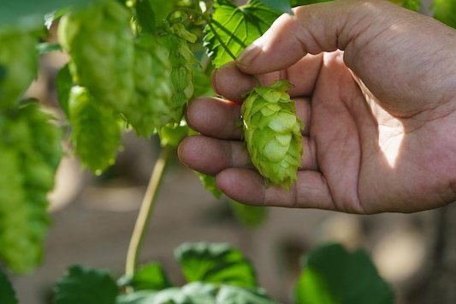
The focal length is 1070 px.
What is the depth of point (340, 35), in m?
0.545
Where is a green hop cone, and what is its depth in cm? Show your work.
Location: (273, 133)
Edge pixels: (265, 86), (285, 189)
Size in pixels = √((285 − 265)² + (189 − 86)²) = 105 px
Real size ≈ 4.8 cm
Distance = focal length × real size / size in pixels = 1070 × 4.8 / 105 = 48.9 cm
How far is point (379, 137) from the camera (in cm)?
60.1
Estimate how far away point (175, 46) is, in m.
0.475
